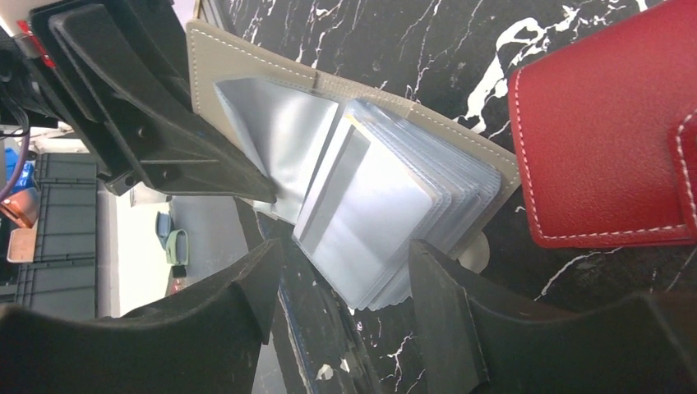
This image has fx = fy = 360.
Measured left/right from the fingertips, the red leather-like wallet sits 8 centimetres to the right.
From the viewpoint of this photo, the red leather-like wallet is 11 centimetres away.
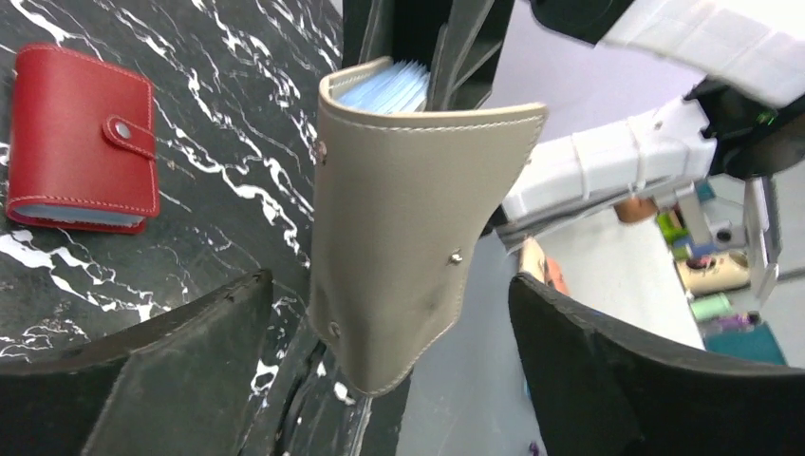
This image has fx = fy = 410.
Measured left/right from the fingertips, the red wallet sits 18 centimetres to the left.
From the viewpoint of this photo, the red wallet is 23 centimetres away.
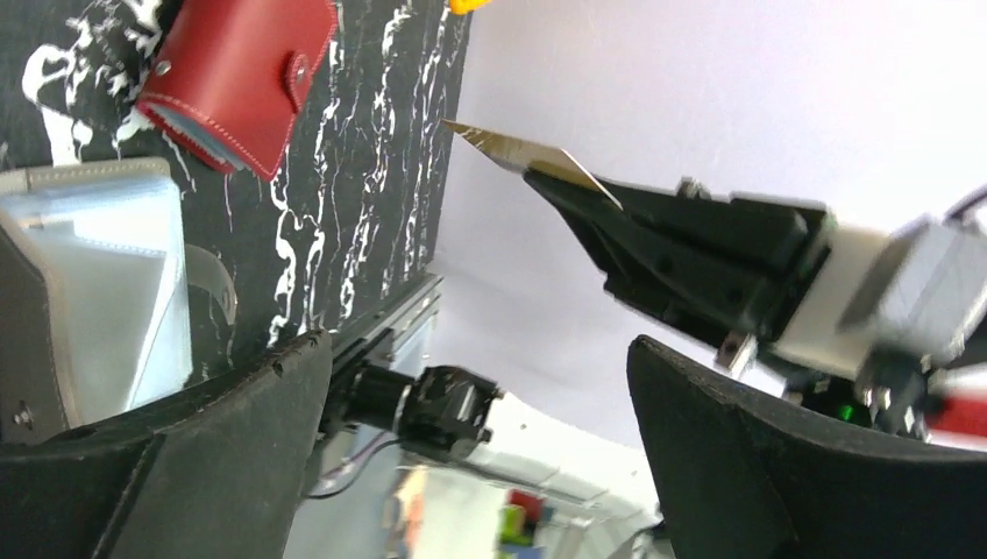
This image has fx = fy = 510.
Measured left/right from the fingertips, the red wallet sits 11 centimetres to the left.
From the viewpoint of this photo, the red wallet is 22 centimetres away.
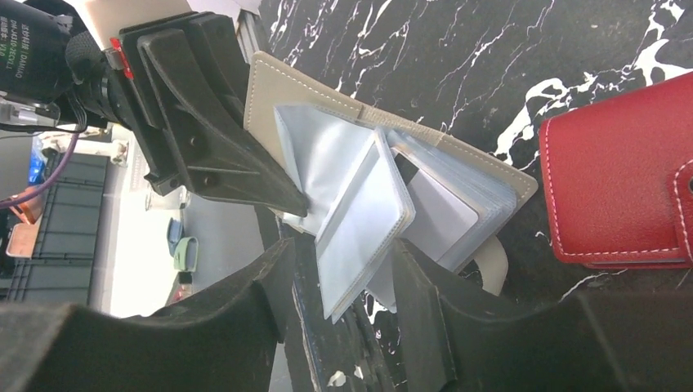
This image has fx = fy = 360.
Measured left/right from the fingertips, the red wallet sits 11 centimetres to the right.
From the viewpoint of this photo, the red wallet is 14 centimetres away.
